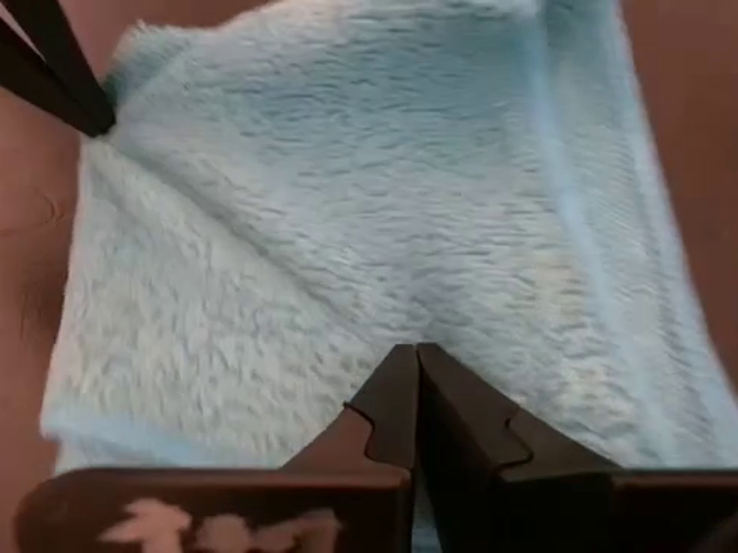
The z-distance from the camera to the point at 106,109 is 0.159 m.
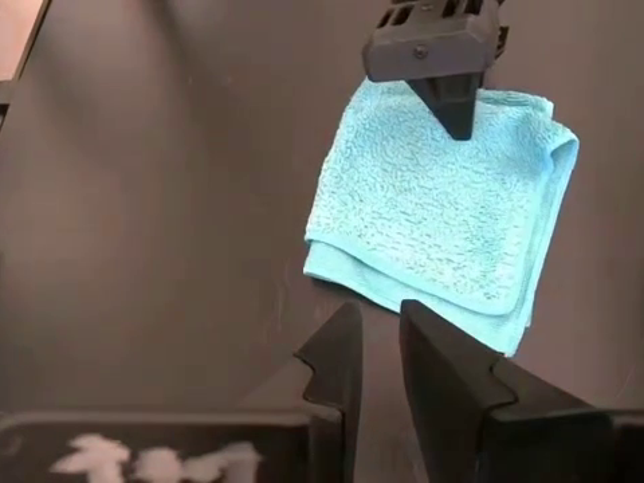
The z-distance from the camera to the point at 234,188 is 0.326 m.
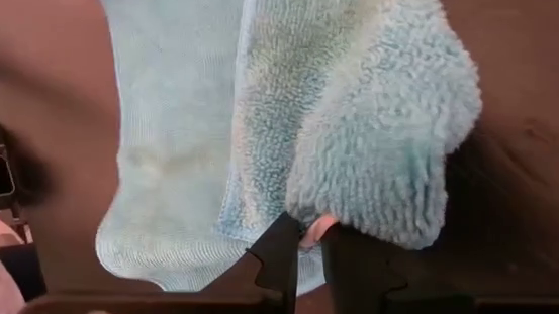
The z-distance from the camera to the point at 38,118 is 0.284 m.
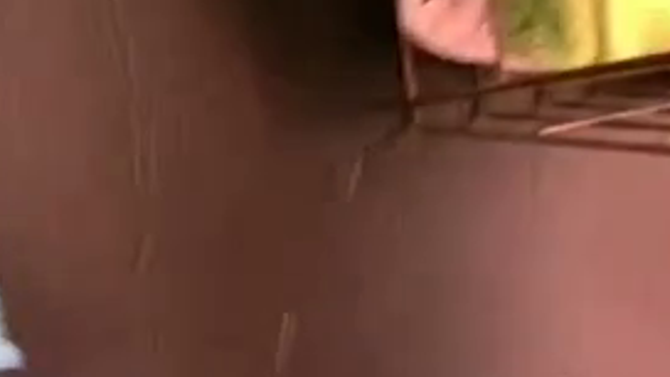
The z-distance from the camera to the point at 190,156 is 0.167 m.
